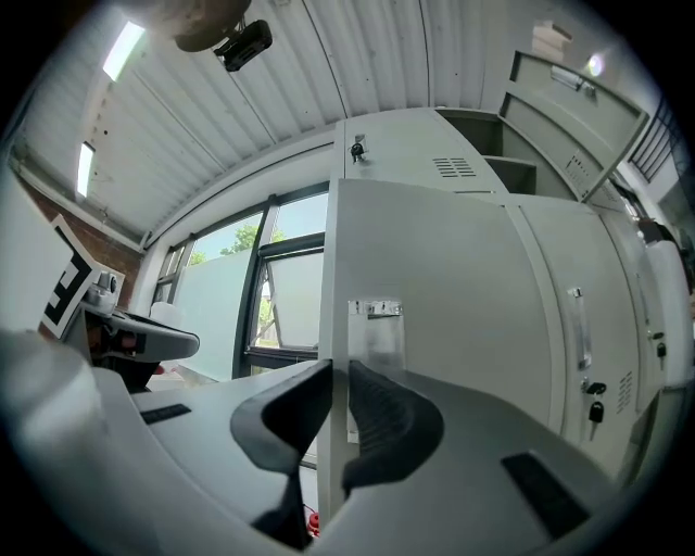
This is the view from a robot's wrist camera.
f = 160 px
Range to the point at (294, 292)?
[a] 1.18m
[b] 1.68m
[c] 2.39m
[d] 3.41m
[a] 1.18m
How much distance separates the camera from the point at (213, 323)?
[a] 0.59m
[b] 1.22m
[b] 1.22m
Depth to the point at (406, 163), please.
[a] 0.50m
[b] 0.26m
[b] 0.26m
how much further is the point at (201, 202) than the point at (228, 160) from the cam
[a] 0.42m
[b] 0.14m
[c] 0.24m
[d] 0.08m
[c] 0.24m
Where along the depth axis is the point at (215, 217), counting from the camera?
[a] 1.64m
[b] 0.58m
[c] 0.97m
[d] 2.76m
[a] 1.64m
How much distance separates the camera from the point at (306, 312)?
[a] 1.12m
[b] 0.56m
[a] 1.12m
